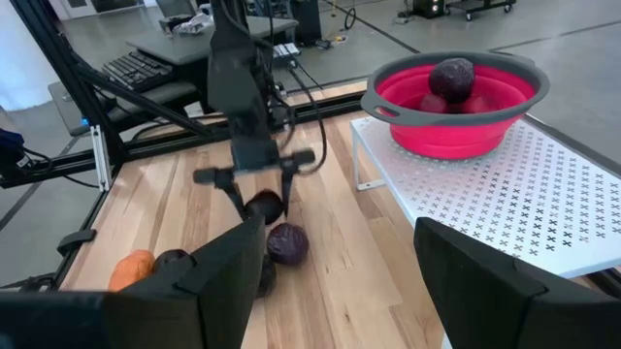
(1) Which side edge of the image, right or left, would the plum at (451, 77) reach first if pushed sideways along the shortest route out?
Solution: Right
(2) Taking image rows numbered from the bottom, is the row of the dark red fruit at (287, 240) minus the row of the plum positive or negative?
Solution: Negative
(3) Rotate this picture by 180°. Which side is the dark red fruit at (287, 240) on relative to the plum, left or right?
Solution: Right
